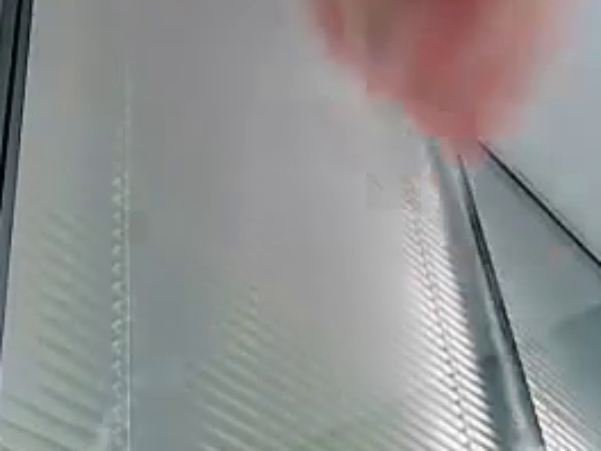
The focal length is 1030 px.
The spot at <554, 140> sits 168.3 cm from the camera.
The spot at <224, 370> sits 83.3 cm from the camera.
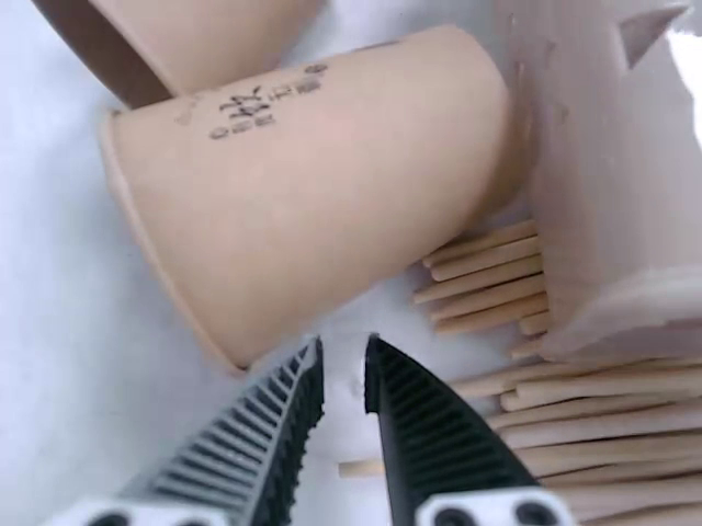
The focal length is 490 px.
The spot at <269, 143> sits 11.8 cm from the camera.
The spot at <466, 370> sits 17.9 cm from the camera.
